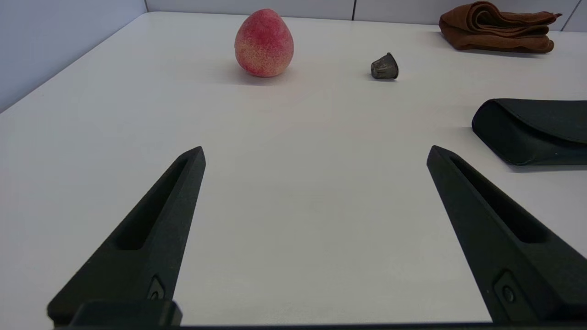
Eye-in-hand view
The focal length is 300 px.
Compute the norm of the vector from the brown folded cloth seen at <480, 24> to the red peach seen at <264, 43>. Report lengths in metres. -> 0.365 m
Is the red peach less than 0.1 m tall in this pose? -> yes
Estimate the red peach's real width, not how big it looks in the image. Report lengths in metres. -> 0.072 m
